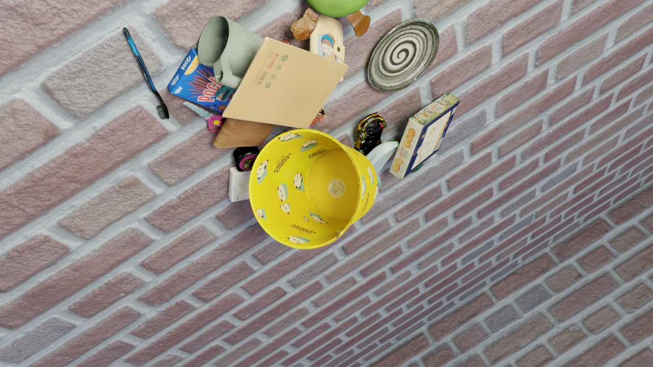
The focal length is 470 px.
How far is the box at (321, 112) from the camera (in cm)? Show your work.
Opposite edges: (286, 38), (316, 124)
Real span parallel to the image plane ≈ 17.4 cm
Span in the image = √((316 − 286)² + (124 − 38)²) = 91 px
Distance = focal length × real span / span in the image = 470 × 17.4 / 91 = 89.9 cm
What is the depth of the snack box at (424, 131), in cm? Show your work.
Opposite edges: (439, 97), (403, 178)
Real span parallel to the image plane ≈ 22.7 cm
Span in the image = √((439 − 403)² + (178 − 97)²) = 89 px
Distance = focal length × real span / span in the image = 470 × 22.7 / 89 = 119.9 cm
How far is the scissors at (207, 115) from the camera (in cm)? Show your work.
Opposite edges: (187, 101), (217, 131)
Real span parallel to the image plane ≈ 8.0 cm
Span in the image = √((217 − 187)² + (131 − 101)²) = 42 px
Distance = focal length × real span / span in the image = 470 × 8.0 / 42 = 89.5 cm
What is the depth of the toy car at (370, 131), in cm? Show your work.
Opposite edges: (376, 112), (363, 154)
Real span parallel to the image plane ≈ 10.8 cm
Span in the image = √((376 − 363)² + (154 − 112)²) = 44 px
Distance = focal length × real span / span in the image = 470 × 10.8 / 44 = 115.4 cm
